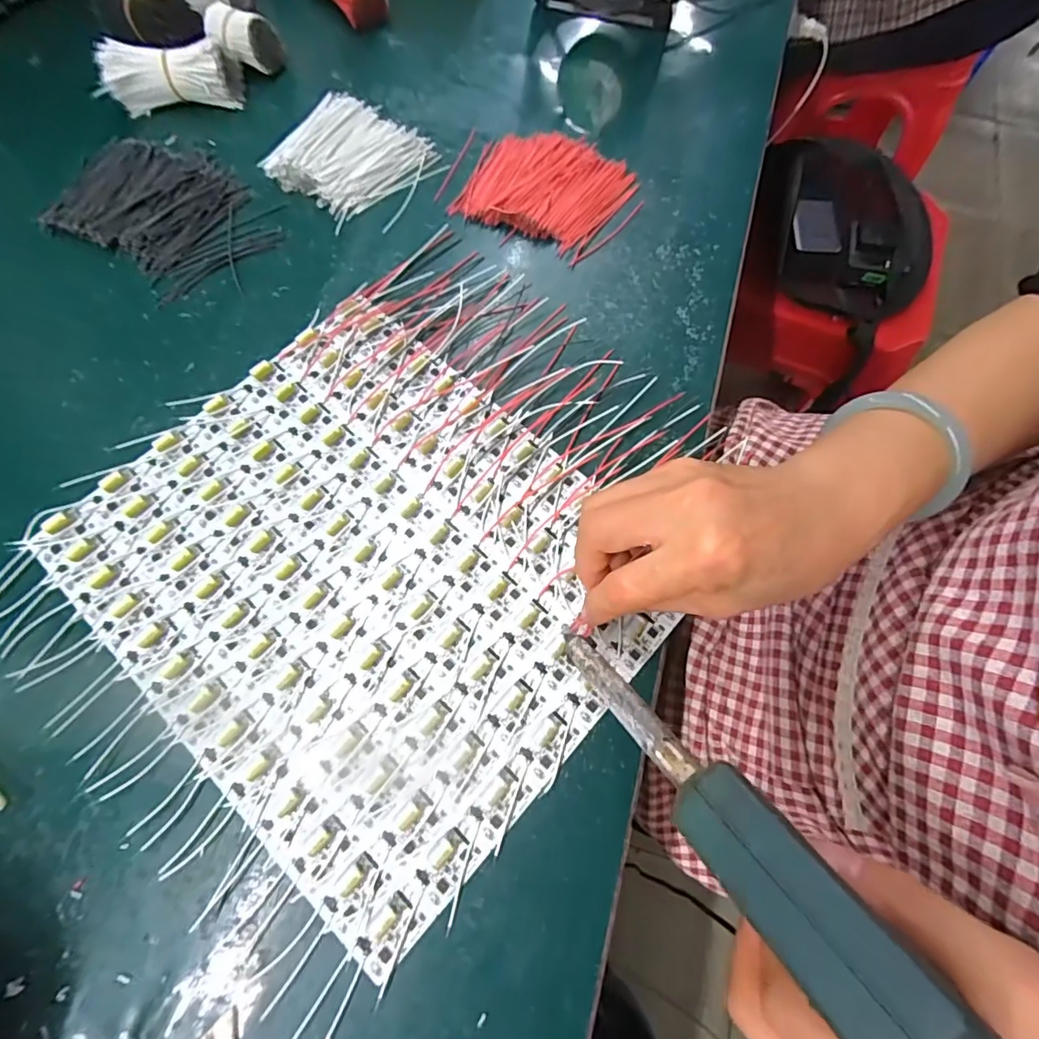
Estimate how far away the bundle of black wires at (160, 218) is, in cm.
37.4
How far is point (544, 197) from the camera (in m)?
0.371
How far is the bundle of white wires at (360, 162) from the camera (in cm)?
39.1
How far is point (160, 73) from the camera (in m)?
0.384
